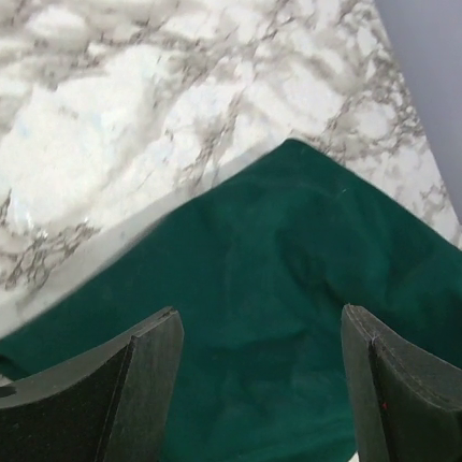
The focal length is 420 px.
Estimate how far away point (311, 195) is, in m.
0.403
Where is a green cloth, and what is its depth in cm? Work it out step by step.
Position in the image: (259, 262)
Endpoints: (160, 223), (346, 459)
Size in pixels = sqrt((346 - 160)^2 + (459 - 223)^2) = 300 px
Actual size: about 25.9 cm
Distance = focal length * actual size / size in pixels = 420 * 25.9 / 300 = 36.3 cm
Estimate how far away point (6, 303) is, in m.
0.251
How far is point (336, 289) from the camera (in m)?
0.374
